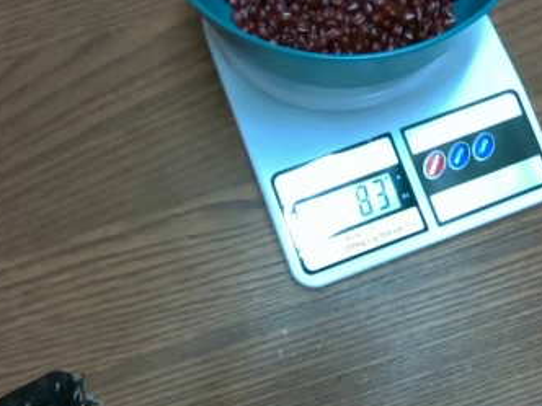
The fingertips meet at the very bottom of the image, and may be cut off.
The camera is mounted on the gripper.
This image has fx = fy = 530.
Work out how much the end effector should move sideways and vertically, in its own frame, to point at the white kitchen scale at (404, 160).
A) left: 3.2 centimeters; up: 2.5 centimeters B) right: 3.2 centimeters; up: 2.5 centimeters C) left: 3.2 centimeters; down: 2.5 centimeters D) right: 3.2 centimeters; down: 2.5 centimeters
D
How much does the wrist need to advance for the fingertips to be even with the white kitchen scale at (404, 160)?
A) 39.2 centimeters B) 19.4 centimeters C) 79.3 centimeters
B
